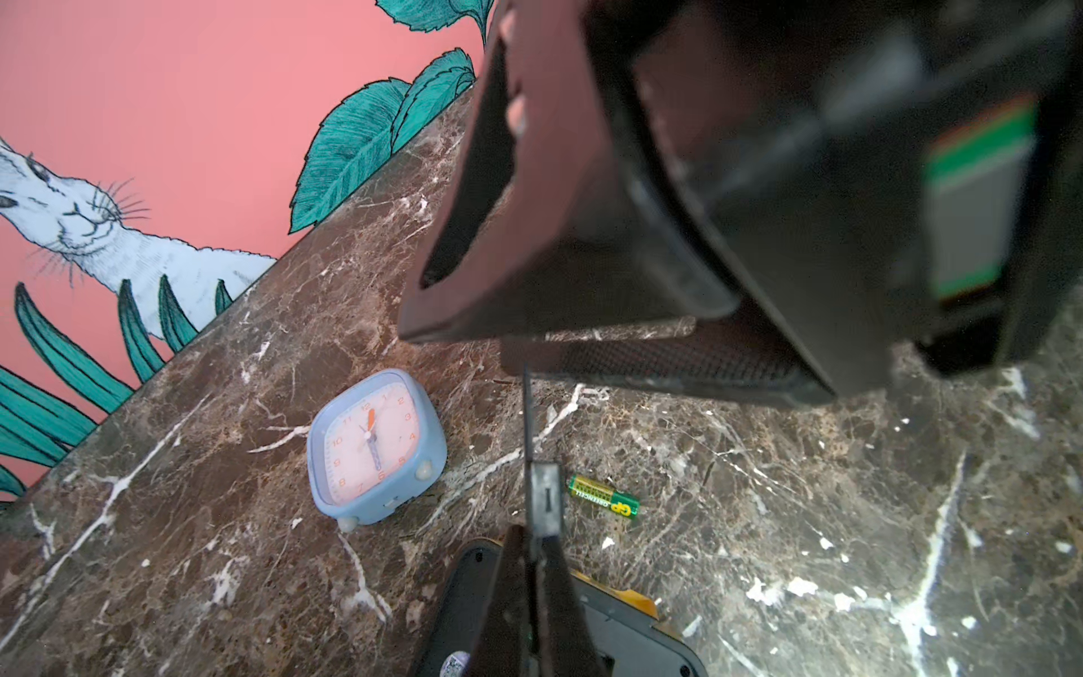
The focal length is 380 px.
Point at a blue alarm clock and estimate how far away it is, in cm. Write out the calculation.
Pixel: (378, 447)
Endpoints: (337, 396), (404, 502)
Size in pixels = sqrt((404 - 337)^2 + (502 - 396)^2) = 125 px
Real size: about 9.8 cm
Distance = focal length * real size / size in pixels = 380 * 9.8 / 125 = 29.8 cm
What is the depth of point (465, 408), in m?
0.315
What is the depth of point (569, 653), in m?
0.059
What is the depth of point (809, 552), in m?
0.229
